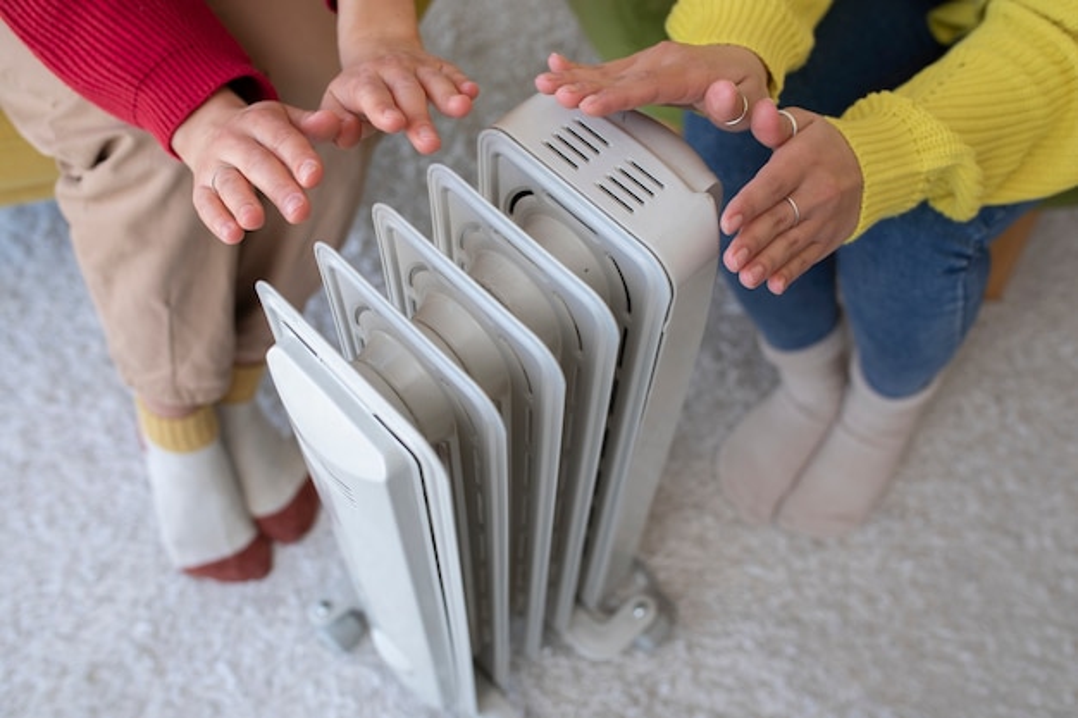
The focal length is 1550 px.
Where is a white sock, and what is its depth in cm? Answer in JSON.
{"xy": [784, 427], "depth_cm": 156.1}
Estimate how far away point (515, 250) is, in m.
1.007
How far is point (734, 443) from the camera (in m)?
1.585
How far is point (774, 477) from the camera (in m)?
1.554
